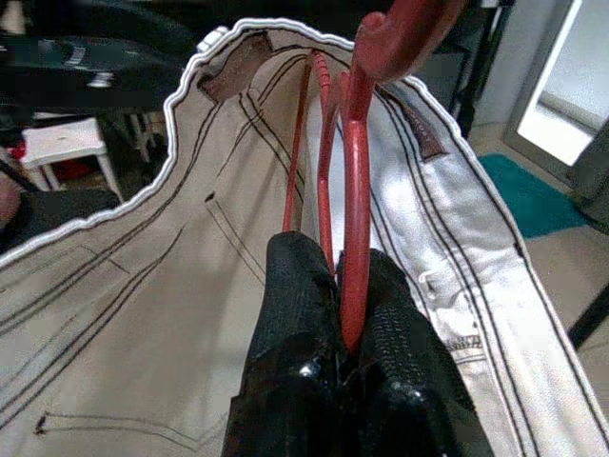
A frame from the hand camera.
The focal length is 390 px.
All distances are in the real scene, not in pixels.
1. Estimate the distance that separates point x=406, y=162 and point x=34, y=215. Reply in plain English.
It comes to 41.1 in.
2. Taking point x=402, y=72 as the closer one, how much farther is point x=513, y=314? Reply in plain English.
2.5 in behind.
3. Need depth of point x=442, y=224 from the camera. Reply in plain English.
I'd say 5.1 in.
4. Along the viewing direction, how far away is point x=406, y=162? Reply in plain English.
Maybe 5.2 in.
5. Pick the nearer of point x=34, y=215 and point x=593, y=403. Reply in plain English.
Looks like point x=593, y=403.
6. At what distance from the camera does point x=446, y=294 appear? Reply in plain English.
That's 4.9 in.
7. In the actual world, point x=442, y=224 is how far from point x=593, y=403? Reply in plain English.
Close to 2.6 in.
